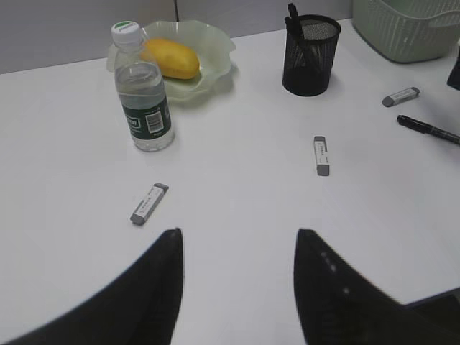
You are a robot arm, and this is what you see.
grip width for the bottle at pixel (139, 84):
6 centimetres.
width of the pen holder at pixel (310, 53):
7 centimetres.
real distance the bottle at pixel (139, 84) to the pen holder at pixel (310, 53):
26 centimetres.
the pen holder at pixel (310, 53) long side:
12 centimetres.
